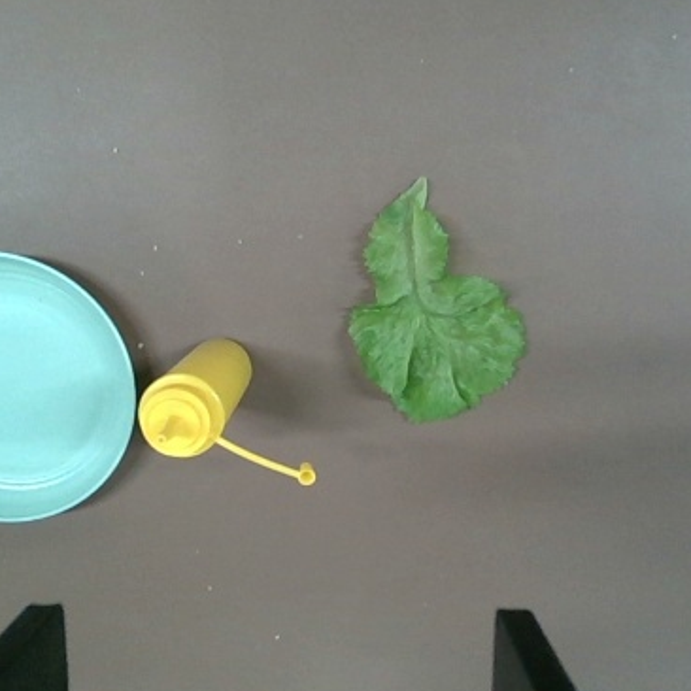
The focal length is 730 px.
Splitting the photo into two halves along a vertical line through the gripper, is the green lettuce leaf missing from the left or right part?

left

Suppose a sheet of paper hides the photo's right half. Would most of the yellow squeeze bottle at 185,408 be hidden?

no

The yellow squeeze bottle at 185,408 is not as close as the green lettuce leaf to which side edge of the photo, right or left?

right

